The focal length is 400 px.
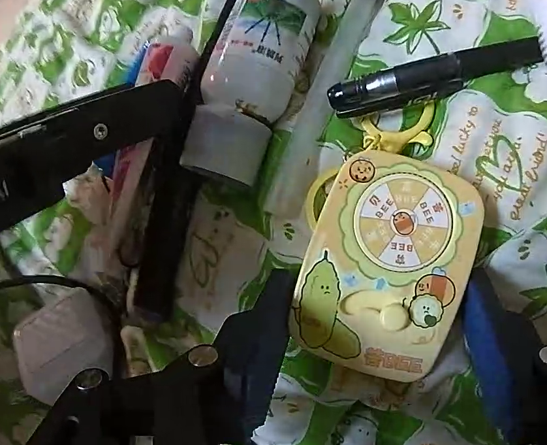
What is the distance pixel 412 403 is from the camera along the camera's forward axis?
0.108 m

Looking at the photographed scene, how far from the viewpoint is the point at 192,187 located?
151 mm

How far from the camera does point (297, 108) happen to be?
14.1cm

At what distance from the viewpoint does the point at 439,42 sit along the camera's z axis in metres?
0.120

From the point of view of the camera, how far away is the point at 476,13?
0.115 meters

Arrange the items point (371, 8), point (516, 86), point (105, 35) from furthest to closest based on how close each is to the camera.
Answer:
point (105, 35) → point (371, 8) → point (516, 86)

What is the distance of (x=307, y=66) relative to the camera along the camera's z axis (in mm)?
144

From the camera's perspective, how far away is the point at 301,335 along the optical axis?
0.106m

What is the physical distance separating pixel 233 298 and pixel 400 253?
6.1cm

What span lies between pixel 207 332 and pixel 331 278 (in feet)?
0.195

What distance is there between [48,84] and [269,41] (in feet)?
0.563

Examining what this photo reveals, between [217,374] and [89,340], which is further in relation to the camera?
[89,340]

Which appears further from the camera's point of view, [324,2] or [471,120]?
[324,2]

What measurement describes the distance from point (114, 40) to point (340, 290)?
190 mm

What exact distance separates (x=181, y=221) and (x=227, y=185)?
24 millimetres

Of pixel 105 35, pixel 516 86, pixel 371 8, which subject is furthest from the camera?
pixel 105 35

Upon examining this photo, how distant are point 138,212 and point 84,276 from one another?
0.046 meters

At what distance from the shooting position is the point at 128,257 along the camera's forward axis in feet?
0.546

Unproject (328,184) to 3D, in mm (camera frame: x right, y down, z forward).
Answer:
(18, -12, 130)

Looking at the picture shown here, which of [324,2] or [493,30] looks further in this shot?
[324,2]

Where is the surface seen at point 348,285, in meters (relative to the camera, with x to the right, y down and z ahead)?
(0.019, 0.017, 0.102)

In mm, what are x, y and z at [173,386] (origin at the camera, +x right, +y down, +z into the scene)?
(-21, 32, 72)

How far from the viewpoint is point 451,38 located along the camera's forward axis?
0.118 meters
